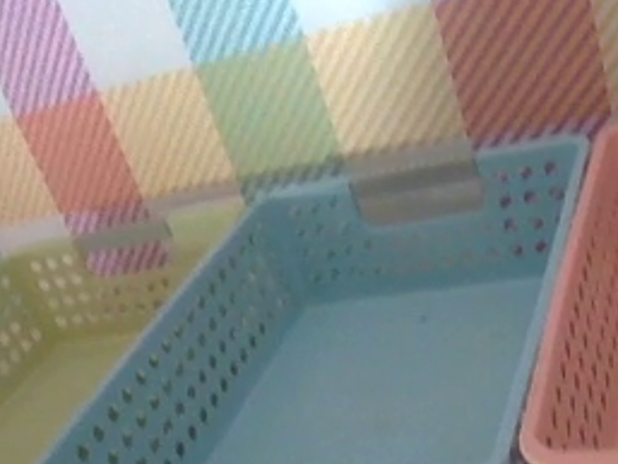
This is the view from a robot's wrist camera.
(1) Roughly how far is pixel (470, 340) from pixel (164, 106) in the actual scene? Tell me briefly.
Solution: The straight-line distance between pixel (470, 340) and pixel (164, 106) is 28.9 cm.
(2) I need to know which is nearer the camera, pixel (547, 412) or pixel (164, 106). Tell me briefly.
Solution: Of the two, pixel (547, 412) and pixel (164, 106), the one nearest the camera is pixel (547, 412).
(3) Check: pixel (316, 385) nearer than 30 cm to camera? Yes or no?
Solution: No
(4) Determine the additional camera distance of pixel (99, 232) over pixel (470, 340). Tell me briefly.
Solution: Compared with pixel (470, 340), pixel (99, 232) is farther from the lens by 13.5 cm.
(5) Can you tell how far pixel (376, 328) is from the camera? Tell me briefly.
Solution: The camera sees pixel (376, 328) at a depth of 57.9 cm.
